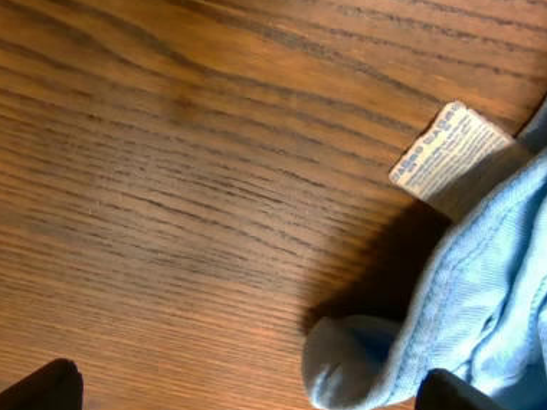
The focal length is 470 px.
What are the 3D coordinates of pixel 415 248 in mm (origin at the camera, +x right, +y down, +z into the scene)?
(43, 13, 145)

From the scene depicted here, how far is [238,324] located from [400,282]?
2.27 inches

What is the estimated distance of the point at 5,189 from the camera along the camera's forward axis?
13.3 centimetres

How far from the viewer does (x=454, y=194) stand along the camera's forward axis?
134 mm

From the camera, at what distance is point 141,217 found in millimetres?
139

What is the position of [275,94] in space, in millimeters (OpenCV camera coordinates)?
(0, -28, 119)

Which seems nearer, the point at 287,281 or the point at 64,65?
the point at 64,65

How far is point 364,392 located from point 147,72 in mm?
108

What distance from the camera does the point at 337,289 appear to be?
0.155 m

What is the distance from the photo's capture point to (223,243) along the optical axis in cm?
14.5

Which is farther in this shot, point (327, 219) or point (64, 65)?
point (327, 219)

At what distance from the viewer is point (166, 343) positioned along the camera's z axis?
17.0 centimetres

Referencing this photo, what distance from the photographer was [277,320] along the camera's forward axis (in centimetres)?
16.3

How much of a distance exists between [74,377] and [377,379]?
87mm

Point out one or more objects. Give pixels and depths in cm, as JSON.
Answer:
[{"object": "small white label", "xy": [451, 153], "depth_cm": 12.7}]

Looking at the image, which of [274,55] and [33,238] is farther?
[33,238]

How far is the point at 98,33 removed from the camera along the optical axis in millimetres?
110

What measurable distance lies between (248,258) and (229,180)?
2.9 cm
